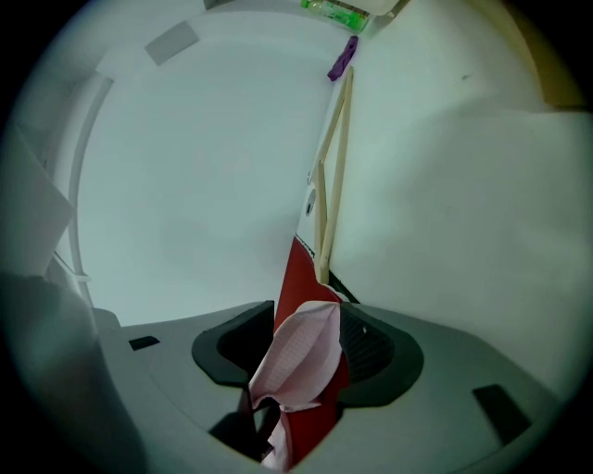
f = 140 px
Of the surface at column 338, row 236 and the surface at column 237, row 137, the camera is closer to the surface at column 338, row 236.
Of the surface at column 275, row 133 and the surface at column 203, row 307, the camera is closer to the surface at column 275, row 133.
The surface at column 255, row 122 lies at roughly 37 cm from the camera.
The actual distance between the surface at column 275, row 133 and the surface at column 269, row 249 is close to 38 cm.
